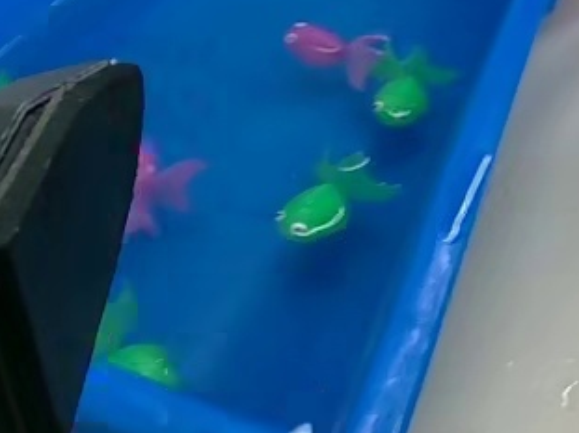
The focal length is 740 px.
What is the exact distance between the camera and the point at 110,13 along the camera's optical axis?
0.297 metres

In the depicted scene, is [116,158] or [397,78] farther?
[397,78]

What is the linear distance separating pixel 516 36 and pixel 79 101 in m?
0.148

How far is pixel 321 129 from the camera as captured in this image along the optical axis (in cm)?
24.4

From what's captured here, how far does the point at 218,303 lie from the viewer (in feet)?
0.688

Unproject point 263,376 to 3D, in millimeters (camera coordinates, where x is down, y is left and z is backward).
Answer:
(41, 7, -198)

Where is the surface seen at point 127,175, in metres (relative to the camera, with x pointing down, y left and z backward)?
(-0.005, 0.020, -0.093)

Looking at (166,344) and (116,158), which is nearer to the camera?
(116,158)

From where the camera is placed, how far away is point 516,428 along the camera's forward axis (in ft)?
0.642

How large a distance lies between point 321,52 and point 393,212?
0.074 metres

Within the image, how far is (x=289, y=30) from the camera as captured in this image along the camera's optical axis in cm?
28.0

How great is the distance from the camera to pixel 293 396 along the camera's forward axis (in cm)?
19.5

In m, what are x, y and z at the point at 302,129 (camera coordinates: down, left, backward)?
(-0.030, -0.004, -0.245)

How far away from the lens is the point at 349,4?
29.0 cm

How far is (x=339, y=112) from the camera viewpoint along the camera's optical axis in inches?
9.77

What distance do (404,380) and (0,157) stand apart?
3.49 inches

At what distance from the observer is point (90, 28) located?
290mm

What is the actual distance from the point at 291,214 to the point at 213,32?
106 millimetres

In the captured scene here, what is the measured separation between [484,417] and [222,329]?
0.243 ft

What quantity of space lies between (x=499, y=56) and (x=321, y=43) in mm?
94
